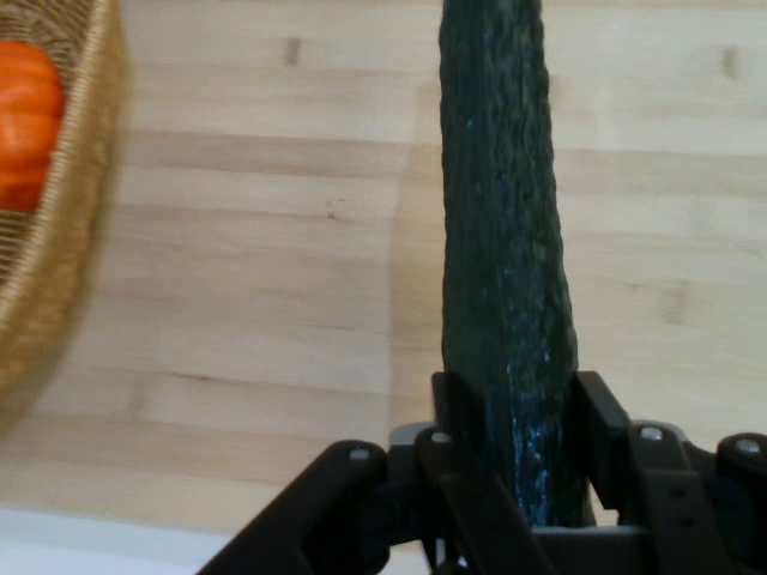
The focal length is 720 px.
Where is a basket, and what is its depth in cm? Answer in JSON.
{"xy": [43, 242], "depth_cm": 31.8}
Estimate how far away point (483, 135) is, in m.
0.184
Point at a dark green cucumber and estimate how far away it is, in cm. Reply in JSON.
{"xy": [507, 332], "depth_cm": 16.8}
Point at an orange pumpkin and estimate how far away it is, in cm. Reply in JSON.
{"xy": [30, 84], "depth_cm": 34.7}
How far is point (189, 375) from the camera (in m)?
0.363
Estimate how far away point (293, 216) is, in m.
0.390
